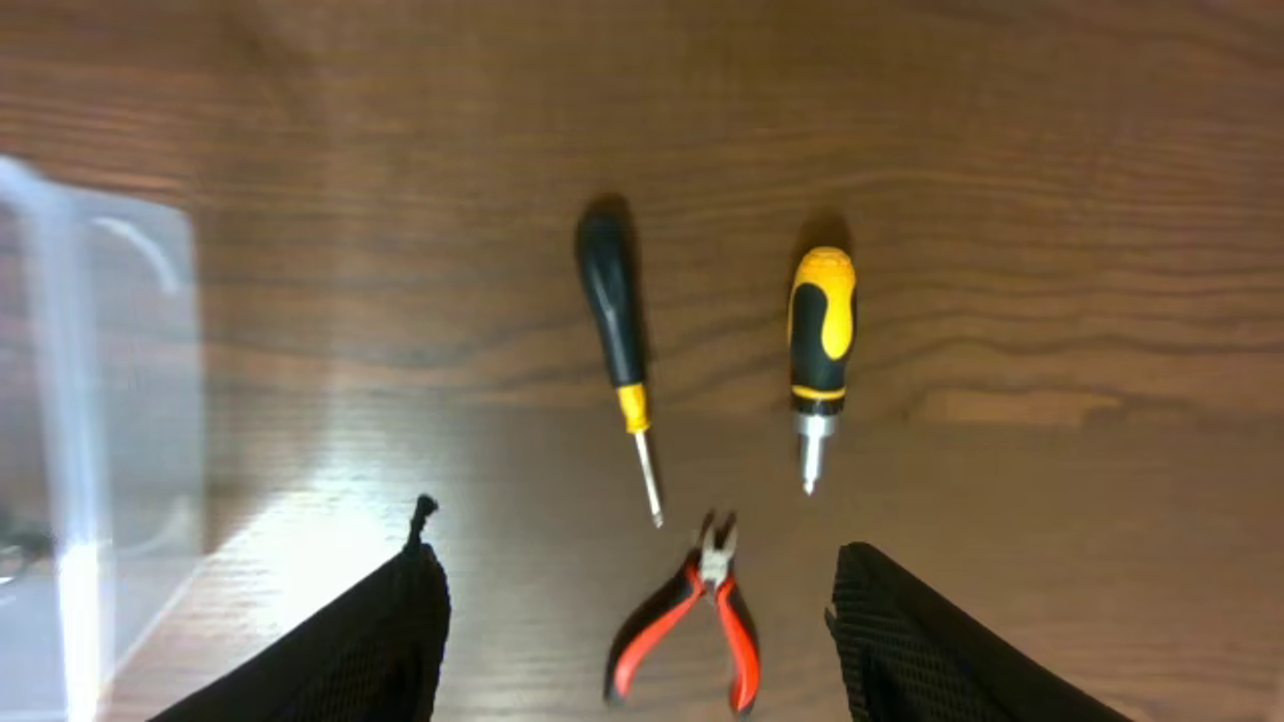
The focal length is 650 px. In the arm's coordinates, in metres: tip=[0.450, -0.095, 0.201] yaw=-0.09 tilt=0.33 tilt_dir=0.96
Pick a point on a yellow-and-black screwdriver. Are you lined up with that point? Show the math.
Yellow-and-black screwdriver: pixel (823, 299)
Where the gripper would land: (562, 367)
Gap right in the image ≈ 0.111 m
Gap up in the image ≈ 0.033 m
Image right, in the arm's axes = (cos(yaw), sin(yaw)) = (cos(-0.09), sin(-0.09)) = (0.996, -0.090)
Image up, in the arm's axes = (-sin(yaw), cos(yaw)) = (0.090, 0.996)
Move = gap right · image right + gap up · image up = 0.111 · (0.996, -0.090) + 0.033 · (0.090, 0.996) = (0.114, 0.023) m
Goal = tip + move = (0.450, -0.095) + (0.114, 0.023) = (0.564, -0.072) m
Distance to move = √(0.114² + 0.023²) = 0.116 m
Lined up (within 0.02 m)? 0.116 ≥ 0.02, so no
